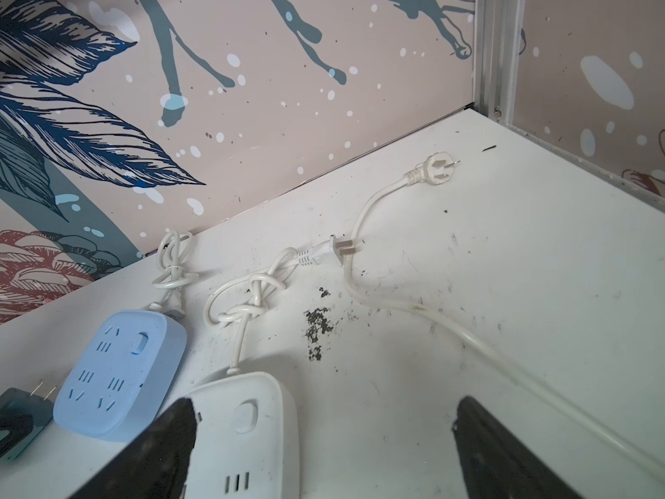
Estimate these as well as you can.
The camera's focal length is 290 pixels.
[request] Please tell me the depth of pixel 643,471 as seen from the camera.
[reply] About 15 centimeters.
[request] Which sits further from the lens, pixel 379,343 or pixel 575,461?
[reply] Pixel 379,343.
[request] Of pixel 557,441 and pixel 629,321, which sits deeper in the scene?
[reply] Pixel 629,321.
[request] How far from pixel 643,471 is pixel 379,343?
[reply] About 14 centimeters.
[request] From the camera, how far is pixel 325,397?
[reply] About 21 centimeters.
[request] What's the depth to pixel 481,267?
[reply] About 24 centimeters.
